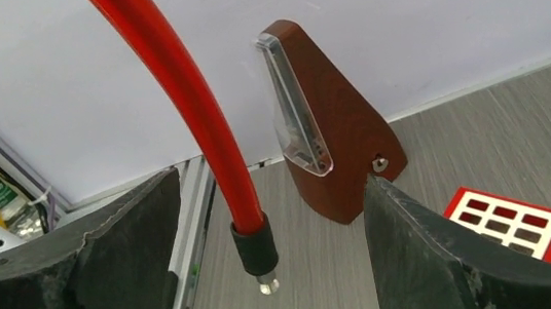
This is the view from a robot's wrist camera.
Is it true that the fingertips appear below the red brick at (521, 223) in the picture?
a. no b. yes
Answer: a
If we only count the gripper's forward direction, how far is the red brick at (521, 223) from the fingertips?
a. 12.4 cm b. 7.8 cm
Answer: b
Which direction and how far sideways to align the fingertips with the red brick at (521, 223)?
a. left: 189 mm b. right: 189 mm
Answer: b
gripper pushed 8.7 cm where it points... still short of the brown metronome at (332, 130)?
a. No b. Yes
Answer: b
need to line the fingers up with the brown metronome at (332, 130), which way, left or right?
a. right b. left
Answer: a
